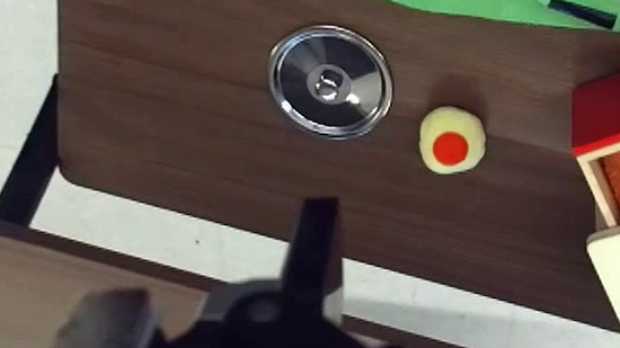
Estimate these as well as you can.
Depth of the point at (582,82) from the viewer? The point at (582,82) sits about 576mm away.
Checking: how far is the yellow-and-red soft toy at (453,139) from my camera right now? Depth: 606mm.
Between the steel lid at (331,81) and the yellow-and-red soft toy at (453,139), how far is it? They're about 102mm apart.
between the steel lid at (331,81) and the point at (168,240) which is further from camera the point at (168,240)
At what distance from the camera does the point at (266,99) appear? Around 661mm.
